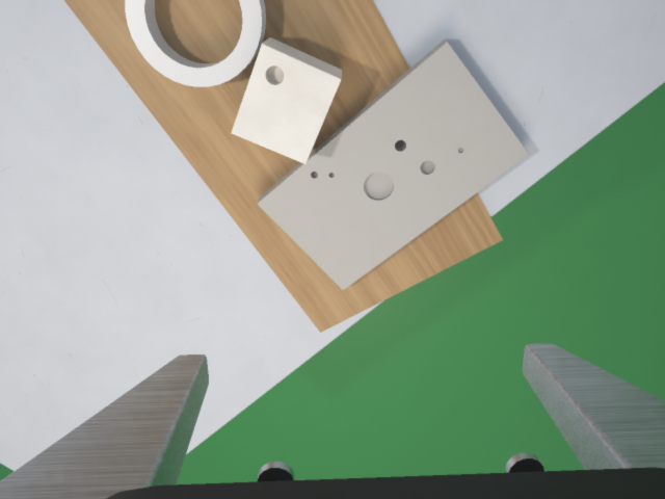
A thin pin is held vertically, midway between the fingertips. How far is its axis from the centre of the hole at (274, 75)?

63 mm

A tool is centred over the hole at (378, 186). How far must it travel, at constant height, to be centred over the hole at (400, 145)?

41 mm

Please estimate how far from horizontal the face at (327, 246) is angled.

0 degrees

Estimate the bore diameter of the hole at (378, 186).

27 mm

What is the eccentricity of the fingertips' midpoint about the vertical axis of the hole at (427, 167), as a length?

96 mm

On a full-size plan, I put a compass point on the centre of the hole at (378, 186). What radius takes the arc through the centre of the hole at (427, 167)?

46 mm

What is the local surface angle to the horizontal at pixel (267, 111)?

0 degrees

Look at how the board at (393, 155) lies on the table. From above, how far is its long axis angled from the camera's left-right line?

41 degrees

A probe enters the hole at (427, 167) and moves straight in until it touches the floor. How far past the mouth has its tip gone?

5 mm

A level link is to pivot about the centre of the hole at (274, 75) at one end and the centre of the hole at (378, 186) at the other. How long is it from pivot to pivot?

132 mm

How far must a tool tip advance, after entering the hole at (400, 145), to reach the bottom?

13 mm

